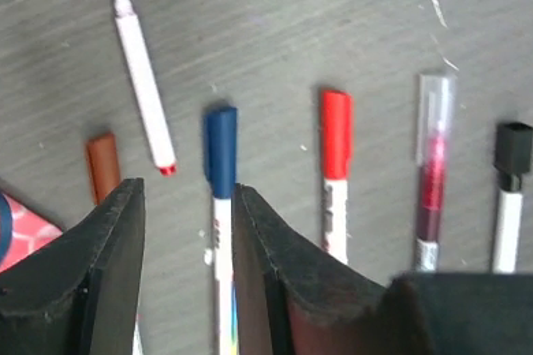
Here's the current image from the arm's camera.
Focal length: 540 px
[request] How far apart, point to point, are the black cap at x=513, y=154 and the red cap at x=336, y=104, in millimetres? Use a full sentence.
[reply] A string stretched from the black cap at x=513, y=154 to the red cap at x=336, y=104 would measure 91 mm.
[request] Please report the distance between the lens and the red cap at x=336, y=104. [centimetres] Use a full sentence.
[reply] Seen from the camera, the red cap at x=336, y=104 lies at a depth of 23.5 cm.
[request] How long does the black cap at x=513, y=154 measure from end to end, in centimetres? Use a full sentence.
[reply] Measured end to end, the black cap at x=513, y=154 is approximately 2.5 cm.
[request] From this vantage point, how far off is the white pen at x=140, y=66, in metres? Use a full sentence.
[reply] The estimated depth of the white pen at x=140, y=66 from the camera is 0.224 m.
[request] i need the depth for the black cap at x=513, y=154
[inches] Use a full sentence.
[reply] Seen from the camera, the black cap at x=513, y=154 lies at a depth of 9.8 in.
